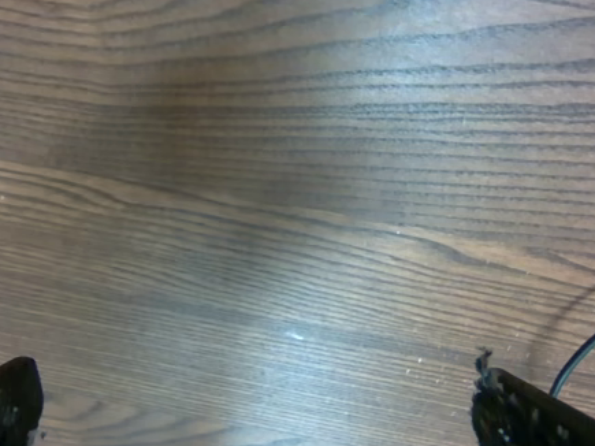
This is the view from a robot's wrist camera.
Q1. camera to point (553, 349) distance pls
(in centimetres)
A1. Approximately 28.1 cm.

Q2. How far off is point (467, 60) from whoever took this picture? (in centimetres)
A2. Approximately 22.9 cm.

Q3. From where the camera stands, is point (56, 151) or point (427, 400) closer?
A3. Point (56, 151).

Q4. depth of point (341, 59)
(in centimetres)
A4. Approximately 22.9 cm.

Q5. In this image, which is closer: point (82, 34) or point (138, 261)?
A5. Point (82, 34).

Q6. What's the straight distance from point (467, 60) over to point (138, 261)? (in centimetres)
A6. Approximately 21.3 cm.

